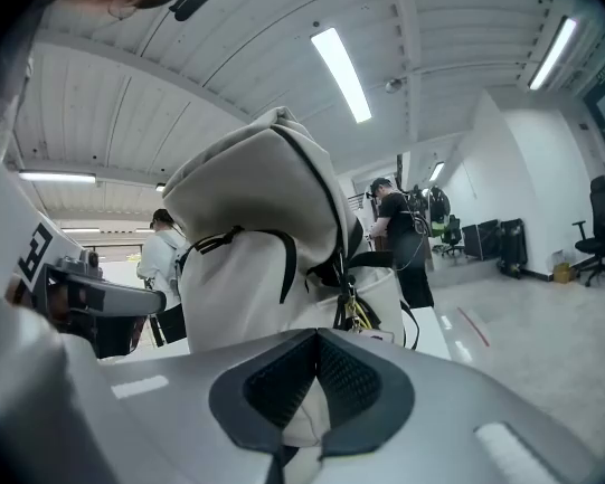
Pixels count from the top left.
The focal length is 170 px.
Prompt: Could you estimate how far the bag located at (254, 266) is from the camera?
A: 0.34 meters B: 0.17 meters
Response: B

Prompt: Distance from camera to the surface at (196, 196): does it exceed 0.14 meters?
A: Yes B: No
Response: A

Prompt: depth from camera for the surface at (270, 316)
A: 0.14 meters B: 0.07 meters
Response: A

Prompt: Estimate how far from the lens the surface at (239, 273) is.
A: 0.08 meters B: 0.17 meters
Response: B

Prompt: Roughly how far is the surface at (358, 131) from the bag located at (254, 266) in the actual scene?
A: 3.09 meters B: 0.80 meters C: 0.41 meters D: 1.57 meters
Response: A

